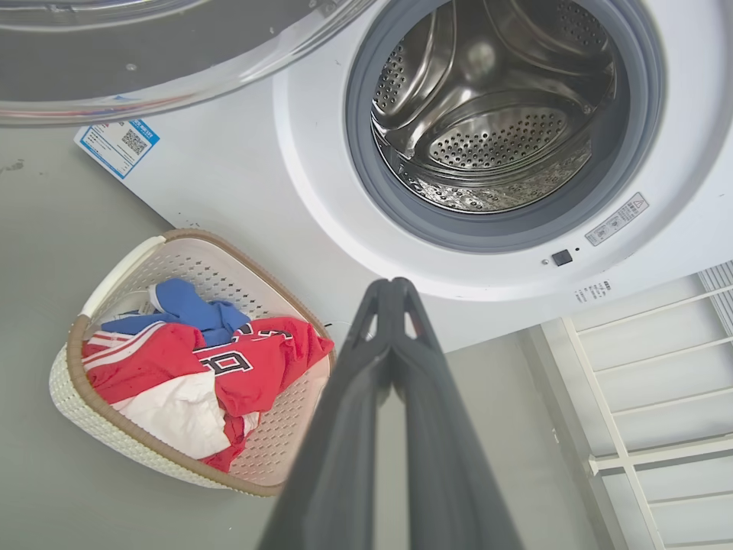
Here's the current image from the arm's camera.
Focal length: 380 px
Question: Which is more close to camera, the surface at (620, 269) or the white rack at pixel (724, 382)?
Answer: surface at (620, 269)

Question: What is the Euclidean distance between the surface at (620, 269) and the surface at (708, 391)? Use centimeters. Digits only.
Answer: 175.6

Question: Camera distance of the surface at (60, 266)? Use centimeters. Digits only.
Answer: 48.5

